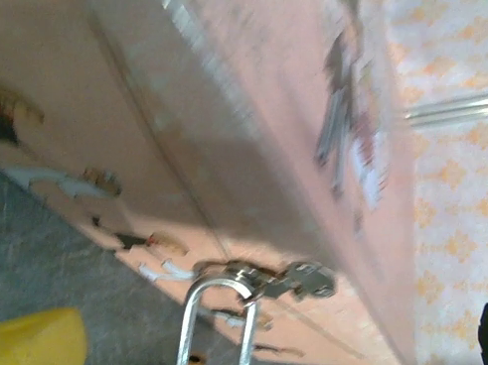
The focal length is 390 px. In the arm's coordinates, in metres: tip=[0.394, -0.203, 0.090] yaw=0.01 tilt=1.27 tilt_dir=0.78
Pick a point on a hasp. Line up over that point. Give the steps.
Hasp: at (293, 281)
Spot straight below the gripper: (283, 323)
Offset right in the image ≈ 0.025 m
Offset up in the image ≈ 0.010 m
Image right, in the arm's axes = (cos(yaw), sin(yaw)) = (cos(0.01), sin(0.01)) = (1.000, 0.010)
Image up, in the arm's axes = (-sin(yaw), cos(yaw)) = (-0.010, 1.000)
Move = offset right × image right + offset up × image up = 0.025 × (1.000, 0.010) + 0.010 × (-0.010, 1.000) = (0.025, 0.010) m
Target = tip + move = (0.394, -0.203) + (0.025, 0.010) = (0.419, -0.193) m
Length of the move = √(0.025² + 0.010²) = 0.027 m
Lined up to begin with (within 0.02 m)? 0.027 ≥ 0.02, so no
